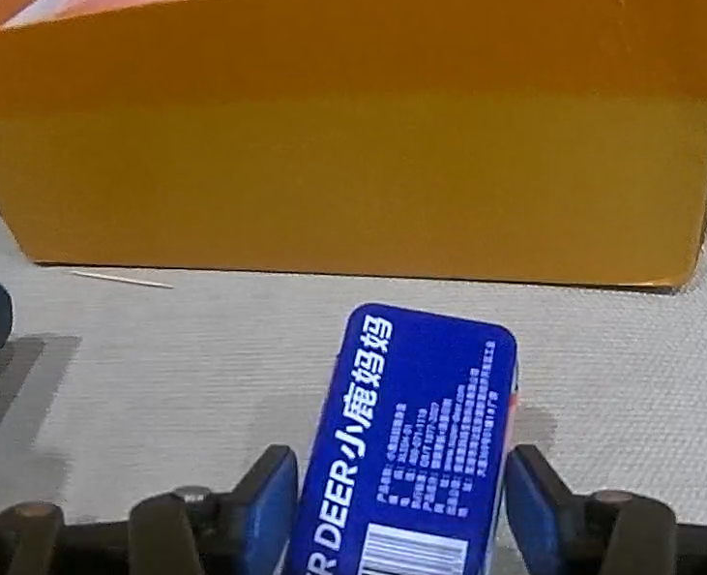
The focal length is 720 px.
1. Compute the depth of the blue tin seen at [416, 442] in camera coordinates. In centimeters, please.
12.8 cm
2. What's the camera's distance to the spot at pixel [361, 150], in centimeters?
22.3 cm
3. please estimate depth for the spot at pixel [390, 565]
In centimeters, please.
11.7 cm
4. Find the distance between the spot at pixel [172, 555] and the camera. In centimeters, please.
8.0 cm
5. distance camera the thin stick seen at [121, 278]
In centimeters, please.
28.9 cm
